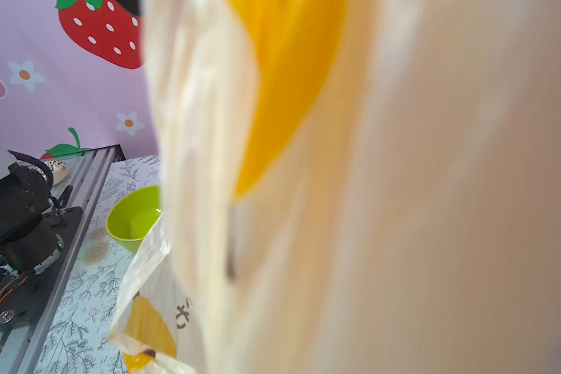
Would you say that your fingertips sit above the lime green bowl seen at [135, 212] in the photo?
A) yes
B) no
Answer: B) no
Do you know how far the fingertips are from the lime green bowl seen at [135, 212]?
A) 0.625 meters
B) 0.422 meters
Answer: B) 0.422 meters
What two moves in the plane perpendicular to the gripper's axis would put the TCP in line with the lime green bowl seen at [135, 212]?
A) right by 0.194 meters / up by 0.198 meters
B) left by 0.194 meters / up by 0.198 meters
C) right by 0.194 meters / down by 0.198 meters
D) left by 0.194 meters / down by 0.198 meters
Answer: D) left by 0.194 meters / down by 0.198 meters
